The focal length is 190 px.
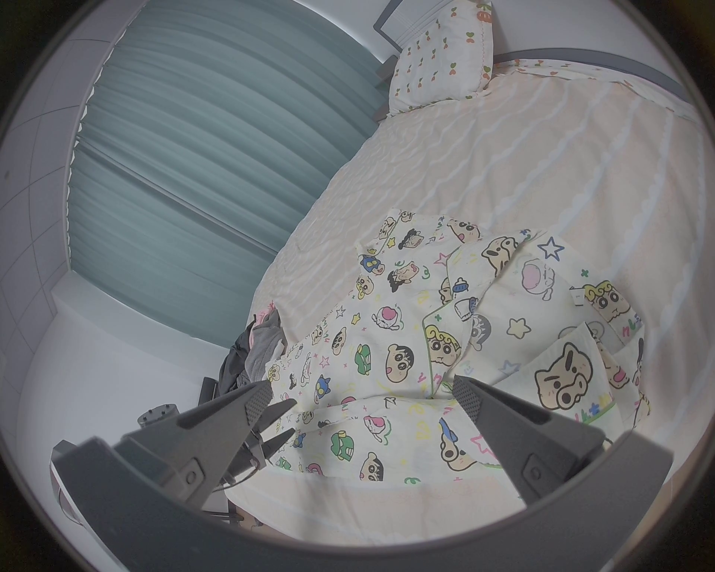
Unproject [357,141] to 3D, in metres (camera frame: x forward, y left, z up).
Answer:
(1.238, -0.008, 1.084)

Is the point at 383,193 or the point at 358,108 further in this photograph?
the point at 358,108

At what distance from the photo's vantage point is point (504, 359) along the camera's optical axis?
14.8cm

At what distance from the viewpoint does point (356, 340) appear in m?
0.302

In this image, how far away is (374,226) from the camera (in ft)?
1.472

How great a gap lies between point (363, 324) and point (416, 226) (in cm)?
19.2

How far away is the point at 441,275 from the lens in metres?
0.237

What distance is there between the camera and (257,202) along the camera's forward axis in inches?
52.55

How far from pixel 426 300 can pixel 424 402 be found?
0.124 meters

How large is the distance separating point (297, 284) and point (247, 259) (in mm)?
1184

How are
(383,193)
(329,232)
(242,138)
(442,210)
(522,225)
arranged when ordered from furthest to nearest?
(242,138) > (329,232) > (383,193) > (442,210) > (522,225)

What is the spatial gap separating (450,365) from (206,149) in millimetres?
1778

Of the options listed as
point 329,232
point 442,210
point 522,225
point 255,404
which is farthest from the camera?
point 329,232

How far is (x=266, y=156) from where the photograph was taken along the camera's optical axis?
3.780ft

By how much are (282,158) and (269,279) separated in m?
0.879

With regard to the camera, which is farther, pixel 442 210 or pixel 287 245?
pixel 287 245

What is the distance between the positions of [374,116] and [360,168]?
0.846m

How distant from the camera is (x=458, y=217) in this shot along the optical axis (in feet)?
0.855

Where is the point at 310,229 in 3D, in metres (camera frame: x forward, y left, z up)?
(0.946, 0.237, 0.292)

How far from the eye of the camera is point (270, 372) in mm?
471

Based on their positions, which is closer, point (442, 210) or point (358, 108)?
point (442, 210)

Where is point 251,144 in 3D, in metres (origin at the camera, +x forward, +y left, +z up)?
(1.069, 0.742, 1.004)

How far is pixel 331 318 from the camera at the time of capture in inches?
15.73
